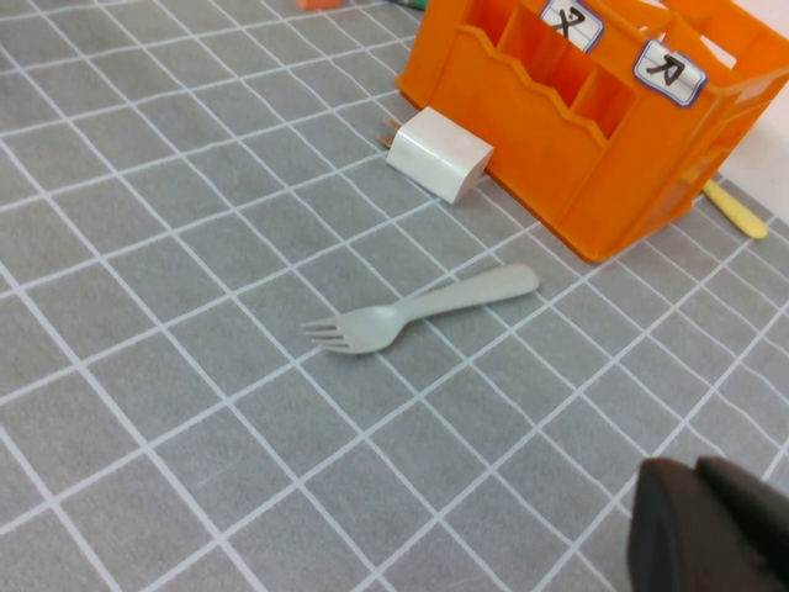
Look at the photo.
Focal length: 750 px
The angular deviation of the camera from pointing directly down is 46°.
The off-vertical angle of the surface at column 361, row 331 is 81°.
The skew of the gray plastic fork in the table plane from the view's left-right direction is 32°.
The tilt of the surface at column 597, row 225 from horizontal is 80°.
